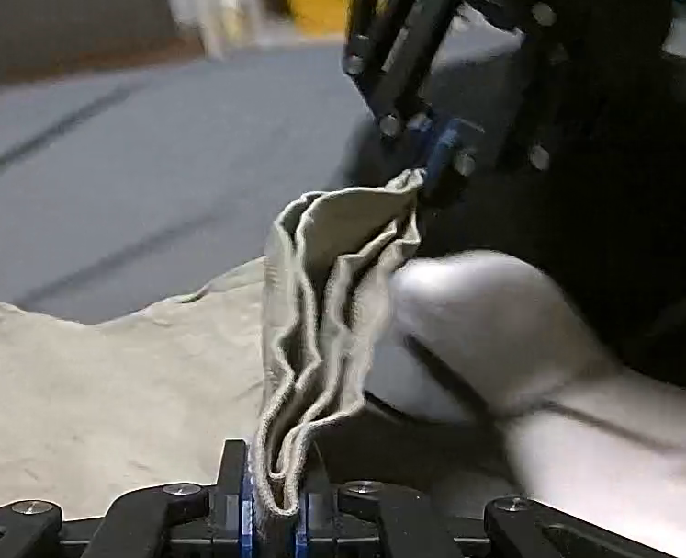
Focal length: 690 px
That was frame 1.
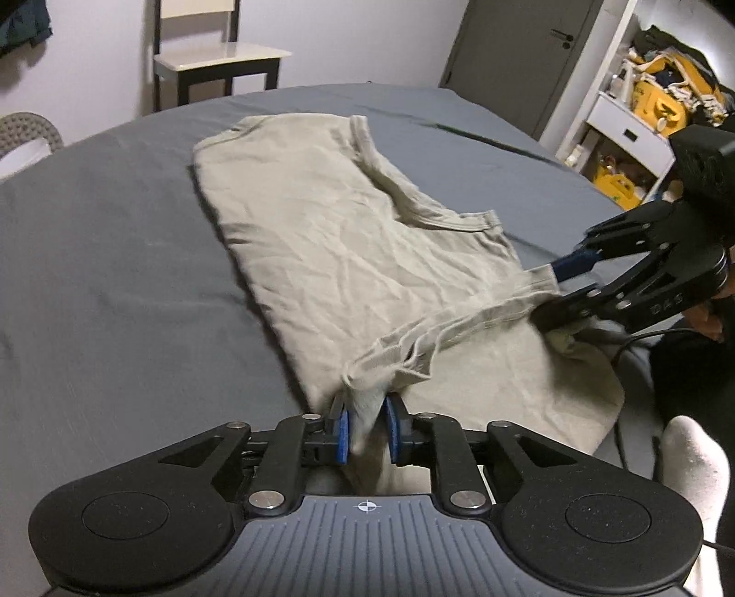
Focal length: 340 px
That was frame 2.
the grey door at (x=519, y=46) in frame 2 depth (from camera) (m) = 1.712
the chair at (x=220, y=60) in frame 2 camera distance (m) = 0.771
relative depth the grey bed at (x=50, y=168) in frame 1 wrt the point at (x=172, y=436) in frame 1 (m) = 0.307
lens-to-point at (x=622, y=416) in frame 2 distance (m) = 0.210
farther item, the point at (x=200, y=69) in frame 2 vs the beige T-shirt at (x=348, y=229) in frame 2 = point at (x=200, y=69) in frame 2
